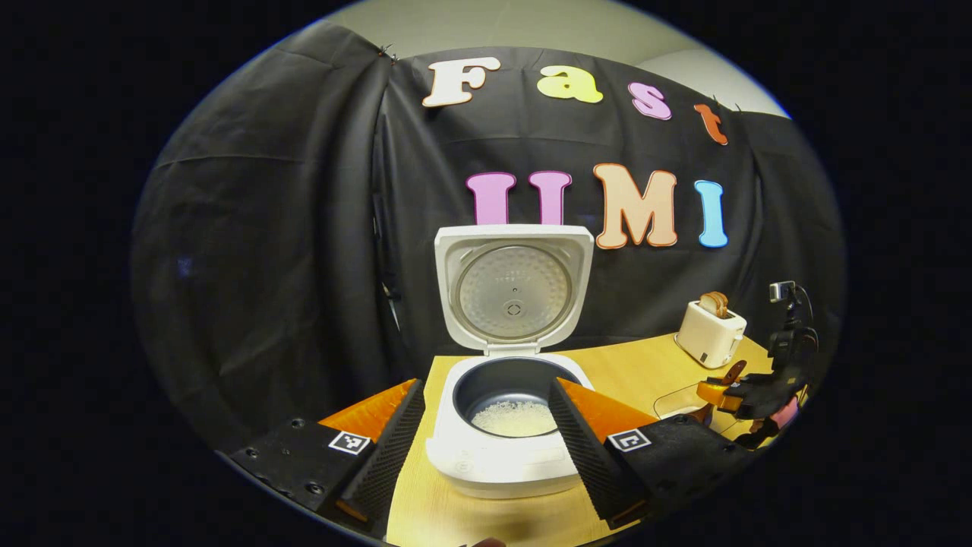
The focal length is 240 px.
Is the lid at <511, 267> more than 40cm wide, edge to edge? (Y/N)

N

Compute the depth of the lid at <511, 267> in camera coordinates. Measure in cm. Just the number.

34.0

